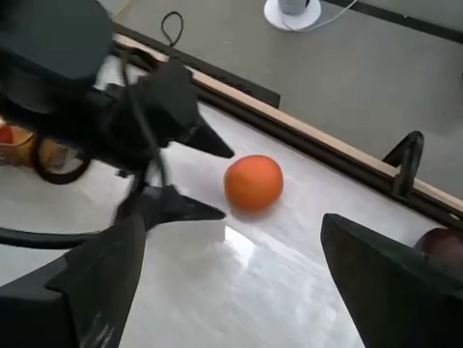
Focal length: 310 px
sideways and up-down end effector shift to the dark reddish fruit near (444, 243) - Right by 0.26 meters, down by 0.14 meters
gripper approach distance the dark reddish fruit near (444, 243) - 0.21 meters
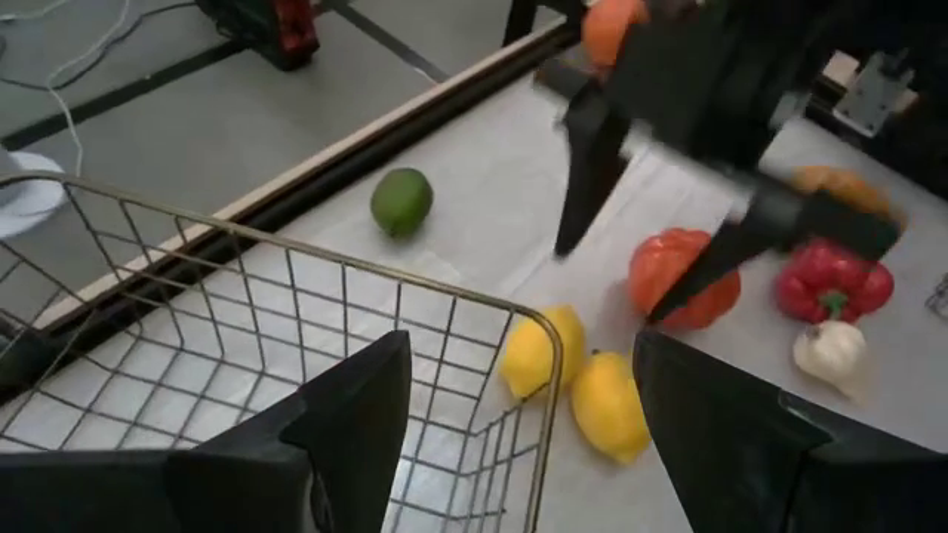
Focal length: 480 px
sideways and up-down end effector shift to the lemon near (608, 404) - Right by 0.07 meters, down by 0.12 meters
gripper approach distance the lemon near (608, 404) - 0.16 meters
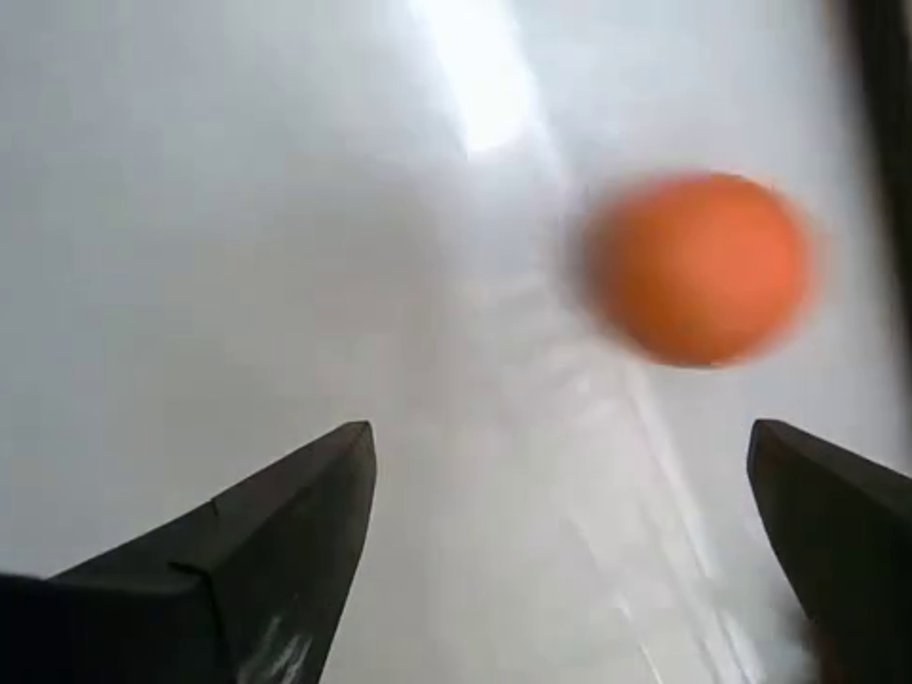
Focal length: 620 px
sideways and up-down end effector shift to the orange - Right by 0.06 meters, up by 0.01 meters
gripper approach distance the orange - 0.11 meters
